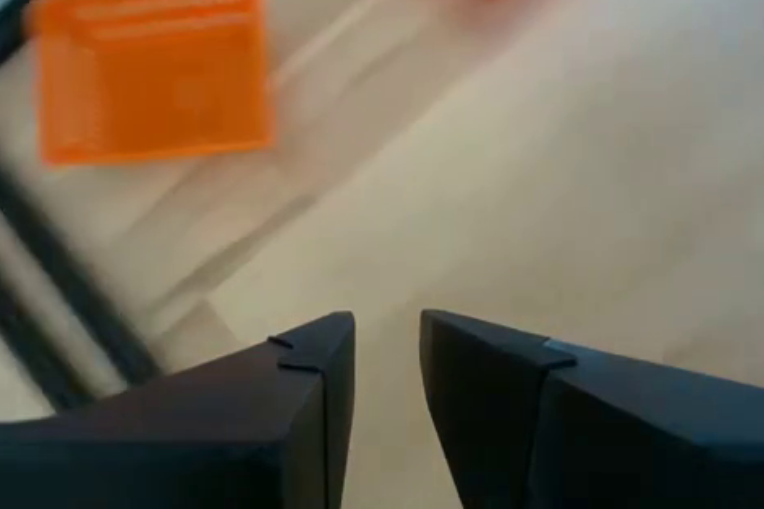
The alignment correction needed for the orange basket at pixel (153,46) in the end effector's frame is 13.9 cm left and 6.3 cm up.
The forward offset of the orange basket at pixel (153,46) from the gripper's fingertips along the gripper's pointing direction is 30.5 cm.
